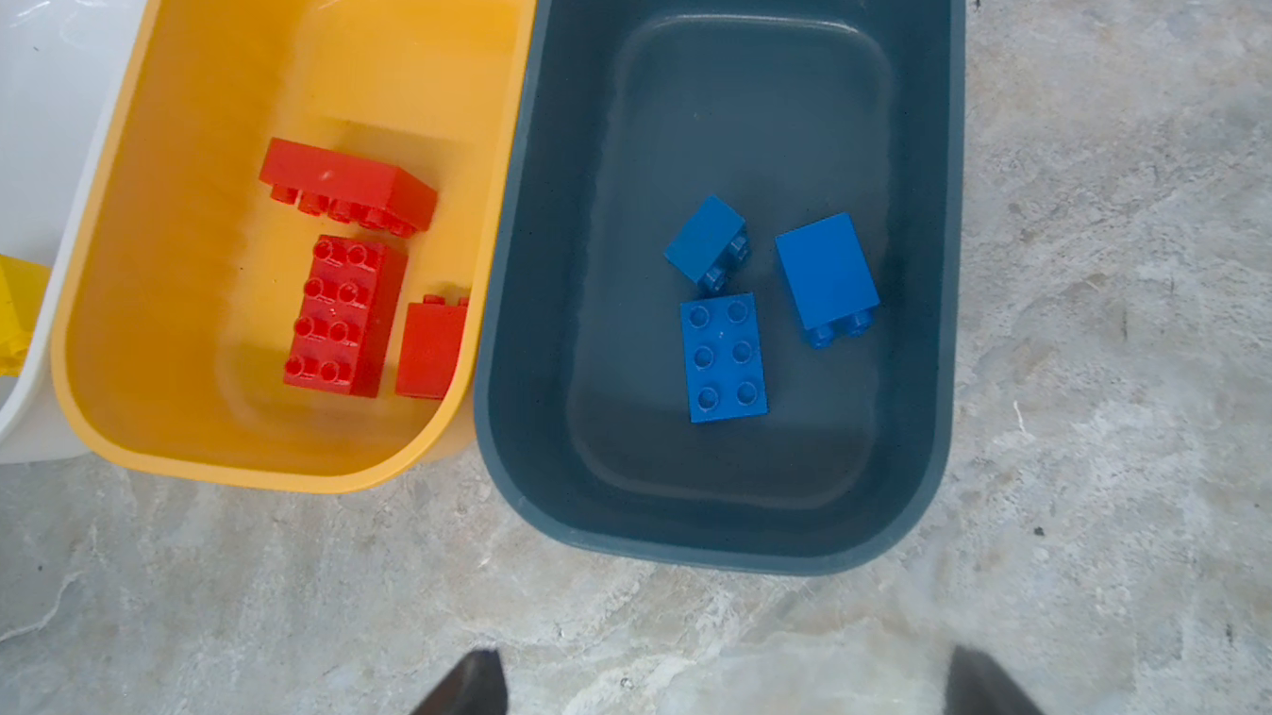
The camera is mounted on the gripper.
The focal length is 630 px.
Prompt: From end to end, how long is the blue lego located at (x=726, y=377)? Reply in plain English.
Response: It's 4.7 cm long.

Prompt: How far should the jaws open to grab the blue lego located at (x=726, y=377)? Reply in plain English.
Response: I'd say 3.1 cm.

Prompt: Could you work out the distance between the blue lego located at (x=726, y=377) and the blue brick located at (x=707, y=251)? Reply in plain English.
Response: I'd say 4.9 cm.

Prompt: Looking at this photo, what's the depth of the blue brick located at (x=707, y=251)? Reply in plain English.
Response: Its depth is about 25.9 cm.

